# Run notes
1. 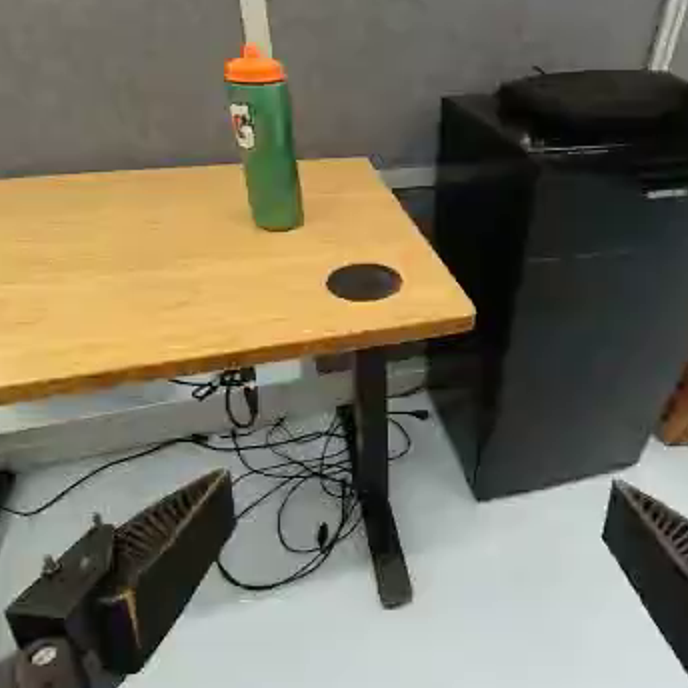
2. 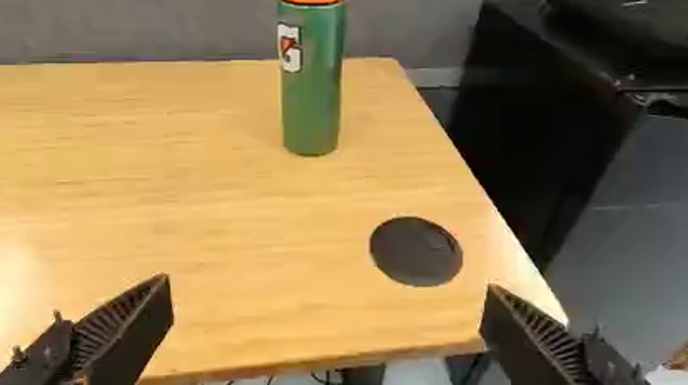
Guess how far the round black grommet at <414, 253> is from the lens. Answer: The round black grommet at <414, 253> has a depth from the camera of 0.412 m.
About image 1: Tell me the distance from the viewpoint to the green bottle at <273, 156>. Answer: Seen from the camera, the green bottle at <273, 156> lies at a depth of 0.643 m.
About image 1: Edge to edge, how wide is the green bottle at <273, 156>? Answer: A gripper closing on the green bottle at <273, 156> needs an opening of about 0.076 m.
